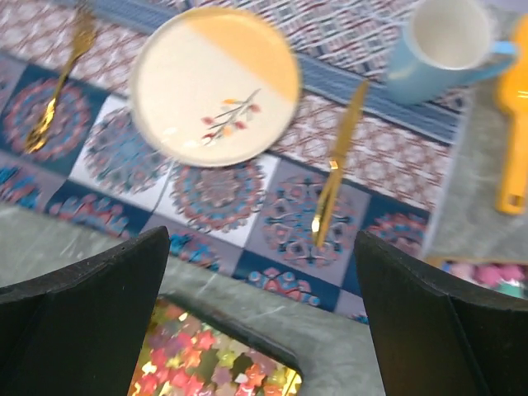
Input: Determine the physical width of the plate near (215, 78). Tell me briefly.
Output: Maybe 21.0 cm.
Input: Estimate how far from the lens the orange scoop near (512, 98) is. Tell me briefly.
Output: Somewhere near 36.8 cm.
